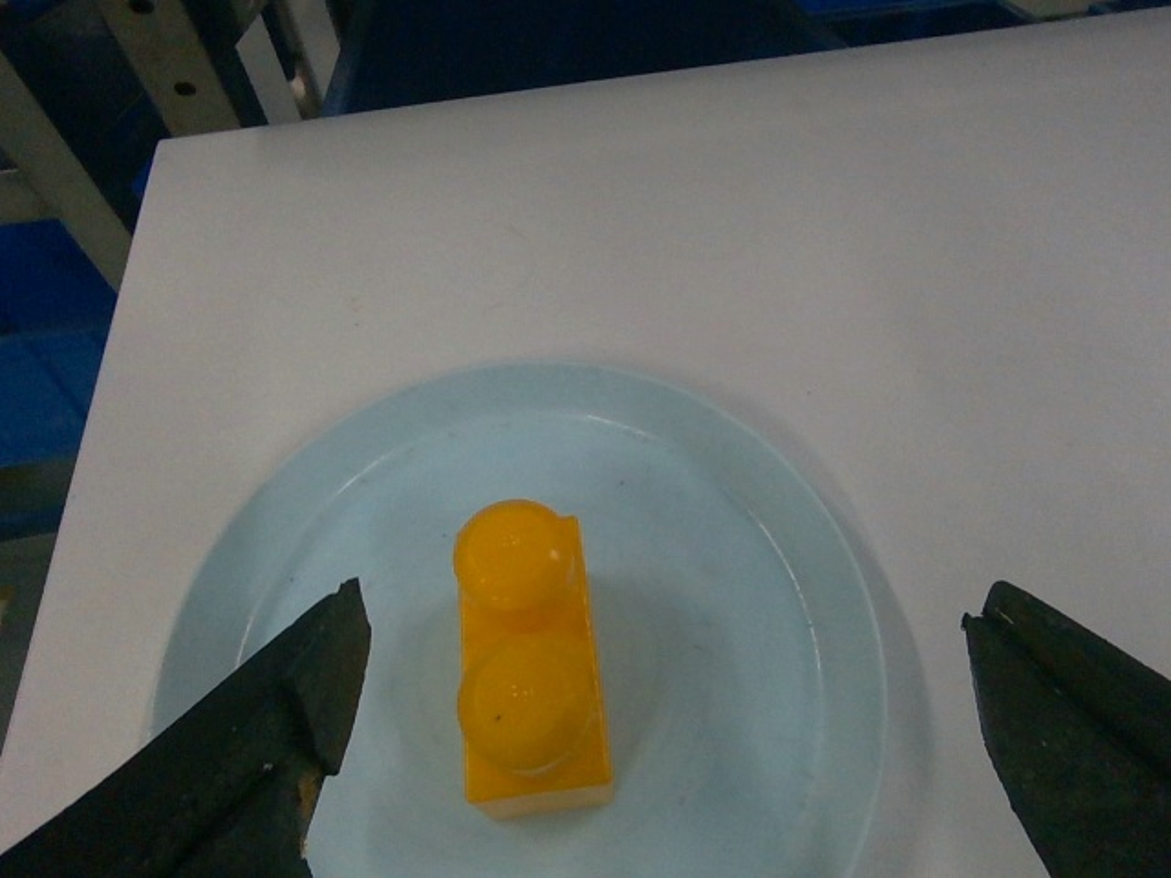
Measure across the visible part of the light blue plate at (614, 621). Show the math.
True size ≈ 18.3 cm
Opposite edges: (178, 621), (873, 621)
Size in the image = 873 - 178 = 695 px
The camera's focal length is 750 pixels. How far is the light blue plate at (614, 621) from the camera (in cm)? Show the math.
Distance = focal length · true size / size in the image = 750 · 18.3 / 695 = 19.7 cm
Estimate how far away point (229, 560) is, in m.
0.21
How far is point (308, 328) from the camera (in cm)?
27.8
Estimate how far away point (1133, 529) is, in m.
0.22
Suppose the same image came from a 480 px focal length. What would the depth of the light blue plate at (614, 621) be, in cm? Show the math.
Distance = focal length · true size / size in the image = 480 · 18.3 / 695 = 12.6 cm
